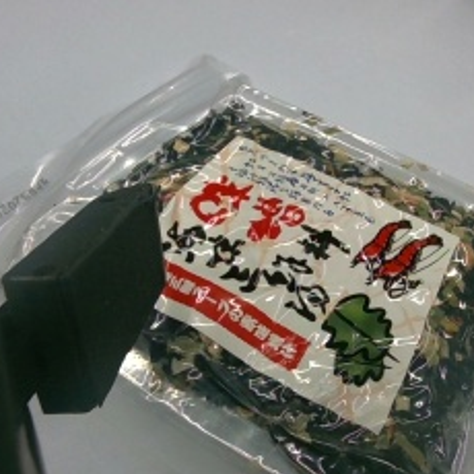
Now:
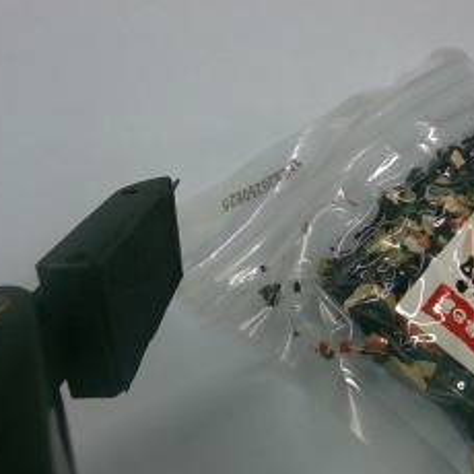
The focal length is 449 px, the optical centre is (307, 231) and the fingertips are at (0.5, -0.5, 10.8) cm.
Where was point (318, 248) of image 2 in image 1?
[40, 243]
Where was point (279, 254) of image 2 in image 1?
[7, 256]
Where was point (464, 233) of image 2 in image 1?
[172, 204]
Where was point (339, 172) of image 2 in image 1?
[70, 179]
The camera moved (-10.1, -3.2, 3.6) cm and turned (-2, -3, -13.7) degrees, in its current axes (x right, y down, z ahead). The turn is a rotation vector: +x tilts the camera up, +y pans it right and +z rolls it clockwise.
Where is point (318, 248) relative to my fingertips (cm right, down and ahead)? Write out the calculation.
In image 1: (40, 243)
Lens distortion: small
With the camera's turn undone = (40, 243) rotated by (2, 3, 13.7) degrees = (77, 168)
Disparity in x = 77 - 318 = -241 px
Pixels from centre = 77 - 307 = -230 px
Depth = (focal length * move right - pixels from centre * move ahead) / disparity = (449 * (-10.1) - (-230) * 3.6) / (-241) = (-4534.9 - (-828)) / (-241) = -3706.9 / (-241) = 15.4 cm
Right of the camera = (x - centre x) * depth / focal length = (318 - 307) * 15.4 / 449 = 0.4 cm
Down from the camera = (y - centre y) * depth / focal length = (248 - 231) * 15.4 / 449 = 0.6 cm
From the fingertips = (right, down, depth) - fingertips = (0.4, 0.6, 15.4) - (0.5, -0.5, 10.8) = (-0.1, 1.1, 4.6) cm
Between the fingers? no
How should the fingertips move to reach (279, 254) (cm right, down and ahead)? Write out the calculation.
In image 1: (7, 256)
Lens distortion: small
With the camera's turn undone = (7, 256) rotated by (2, 3, 13.7) degrees = (44, 173)
Disparity in x = 44 - 279 = -235 px
Pixels from centre = 44 - 307 = -263 px
Depth = (focal length * move right - pixels from centre * move ahead) / disparity = (449 * (-10.1) - (-263) * 3.6) / (-235) = (-4534.9 - (-946.8)) / (-235) = -3588.1 / (-235) = 15.3 cm
Right of the camera = (x - centre x) * depth / focal length = (279 - 307) * 15.3 / 449 = -1.0 cm
Down from the camera = (y - centre y) * depth / focal length = (254 - 231) * 15.3 / 449 = 0.8 cm
From the fingertips = (right, down, depth) - fingertips = (-1.0, 0.8, 15.3) - (0.5, -0.5, 10.8) = (-1.5, 1.3, 4.5) cm
Between the fingers? no
